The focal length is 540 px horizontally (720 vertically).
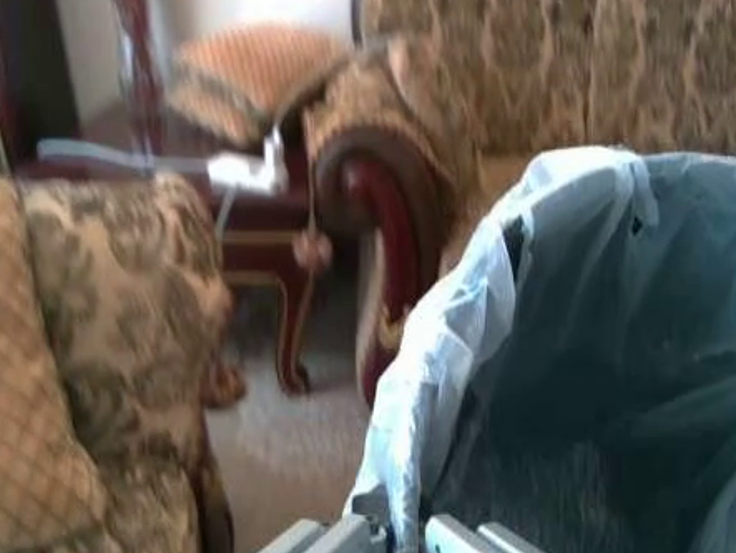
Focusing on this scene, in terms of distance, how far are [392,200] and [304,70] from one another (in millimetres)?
542

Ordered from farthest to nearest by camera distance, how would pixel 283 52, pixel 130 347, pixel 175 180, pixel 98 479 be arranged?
pixel 283 52
pixel 175 180
pixel 130 347
pixel 98 479

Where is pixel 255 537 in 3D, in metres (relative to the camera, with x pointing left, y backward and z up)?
(0.266, -1.235, -0.459)

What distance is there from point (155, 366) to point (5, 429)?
8.19 inches

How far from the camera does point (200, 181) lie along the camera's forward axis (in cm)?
146.1

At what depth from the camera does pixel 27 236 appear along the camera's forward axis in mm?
790

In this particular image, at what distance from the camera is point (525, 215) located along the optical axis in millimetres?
214

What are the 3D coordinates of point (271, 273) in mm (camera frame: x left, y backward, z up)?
(261, -1456, 6)

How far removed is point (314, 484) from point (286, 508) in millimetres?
89

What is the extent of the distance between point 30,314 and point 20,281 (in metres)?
0.04

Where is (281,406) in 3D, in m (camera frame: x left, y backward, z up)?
(0.252, -1.551, -0.282)

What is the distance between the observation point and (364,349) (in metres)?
1.46

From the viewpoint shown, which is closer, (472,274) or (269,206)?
(472,274)

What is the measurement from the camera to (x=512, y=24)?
69.13 inches

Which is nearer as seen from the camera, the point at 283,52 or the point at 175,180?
the point at 175,180

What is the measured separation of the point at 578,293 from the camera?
236 mm

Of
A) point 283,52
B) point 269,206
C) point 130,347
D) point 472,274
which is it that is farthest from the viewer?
point 283,52

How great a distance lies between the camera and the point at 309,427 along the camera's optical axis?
1.49m

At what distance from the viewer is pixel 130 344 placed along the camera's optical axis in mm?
809

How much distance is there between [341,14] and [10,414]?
1.65 metres

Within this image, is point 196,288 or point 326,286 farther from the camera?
point 326,286

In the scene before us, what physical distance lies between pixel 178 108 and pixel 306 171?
0.63 meters

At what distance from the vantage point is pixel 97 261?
32.18 inches
